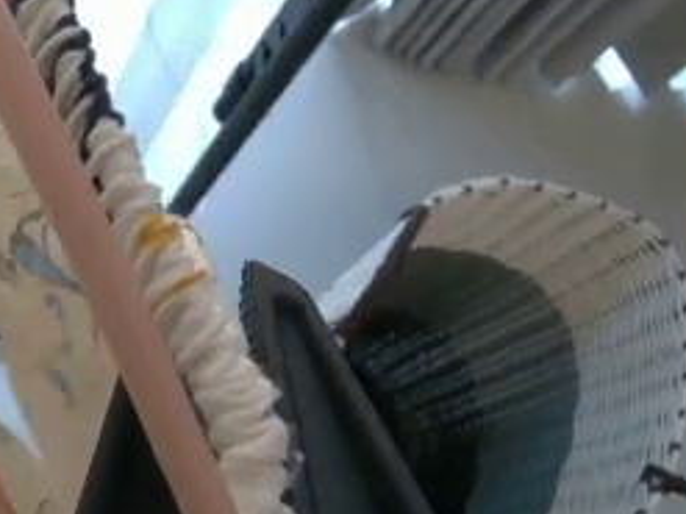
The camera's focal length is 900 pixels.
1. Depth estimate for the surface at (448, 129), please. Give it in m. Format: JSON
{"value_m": 1.4}
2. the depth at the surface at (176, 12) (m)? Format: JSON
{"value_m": 1.2}
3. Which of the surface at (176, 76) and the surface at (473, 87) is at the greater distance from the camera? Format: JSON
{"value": "surface at (473, 87)"}
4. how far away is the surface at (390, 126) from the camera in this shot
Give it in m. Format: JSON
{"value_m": 1.3}
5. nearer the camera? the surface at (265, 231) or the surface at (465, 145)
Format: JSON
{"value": "surface at (265, 231)"}
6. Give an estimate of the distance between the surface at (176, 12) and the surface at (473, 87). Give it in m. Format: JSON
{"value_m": 0.5}
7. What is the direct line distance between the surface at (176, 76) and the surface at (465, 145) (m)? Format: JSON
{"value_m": 0.4}
